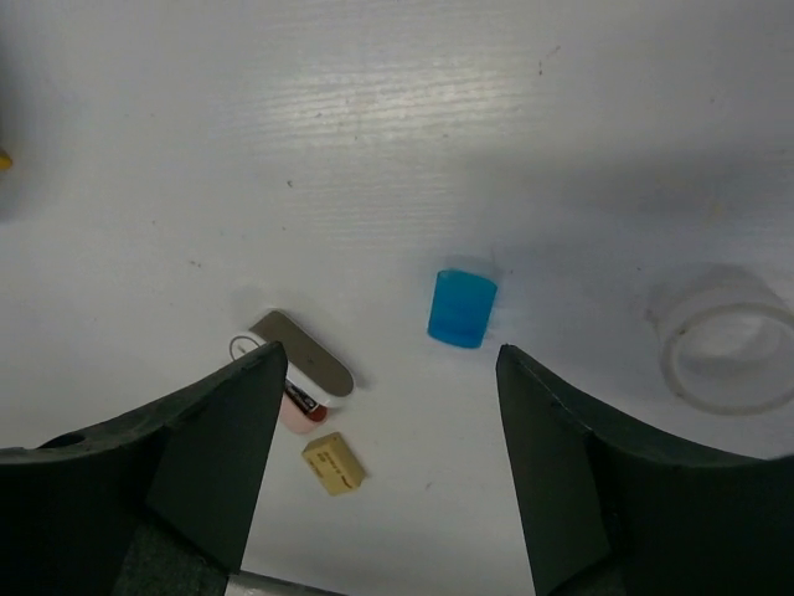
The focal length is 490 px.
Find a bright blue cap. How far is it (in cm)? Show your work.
Location: (464, 294)
Edge pixels: (450, 344), (469, 273)
Span in pixels = √((469 - 450)² + (344 - 273)²) = 73 px
Real span ≈ 3.3 cm
Depth = focal length × real span / span in pixels = 490 × 3.3 / 73 = 22.2 cm
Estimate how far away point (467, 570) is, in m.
0.289
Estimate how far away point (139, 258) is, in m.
0.270
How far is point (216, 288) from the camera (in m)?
0.262
